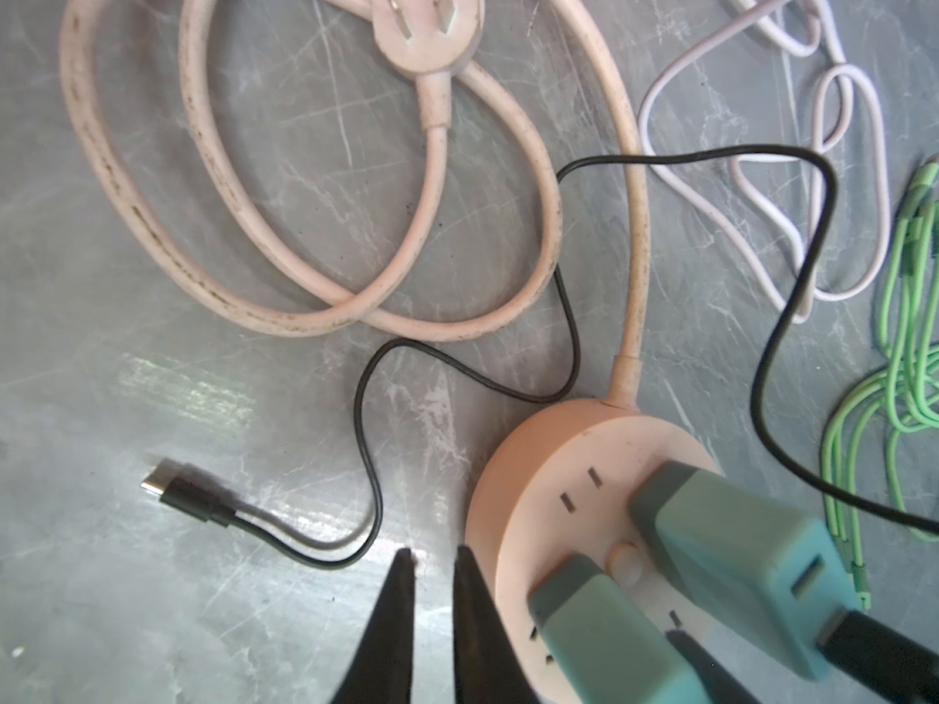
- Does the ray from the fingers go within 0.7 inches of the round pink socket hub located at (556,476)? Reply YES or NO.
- NO
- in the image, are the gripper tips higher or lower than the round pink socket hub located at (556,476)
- lower
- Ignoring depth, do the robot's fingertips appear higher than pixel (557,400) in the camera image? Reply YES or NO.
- NO
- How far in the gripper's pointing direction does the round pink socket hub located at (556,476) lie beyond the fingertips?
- 3.7 centimeters
